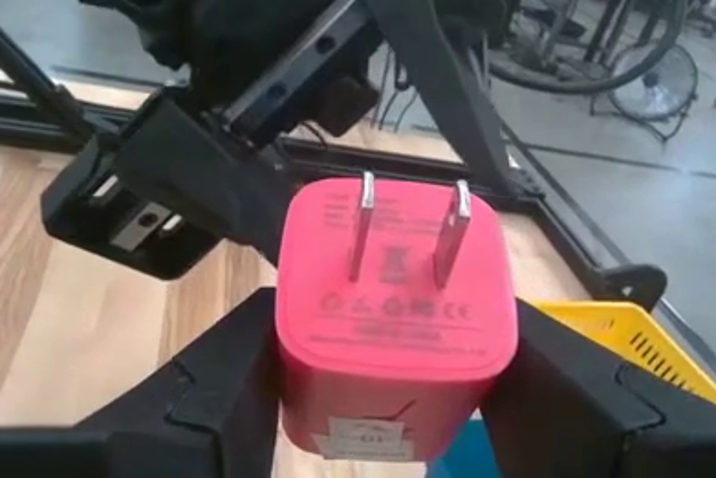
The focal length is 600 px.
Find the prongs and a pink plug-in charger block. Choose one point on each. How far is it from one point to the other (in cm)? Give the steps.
Prongs: at (447, 242), depth: about 8.6 cm
Pink plug-in charger block: at (396, 310), depth: about 8.5 cm
Gap in the image plane: about 1.2 cm
Depth gap = 8.6 - 8.5 = 0.1 cm
Total distance = sqrt(gap in the image plane^2 + depth gap^2) = sqrt(1.2^2 + 0.1^2) = 1.2 cm
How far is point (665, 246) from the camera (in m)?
2.726
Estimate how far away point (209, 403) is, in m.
0.064
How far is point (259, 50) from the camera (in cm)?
17.7
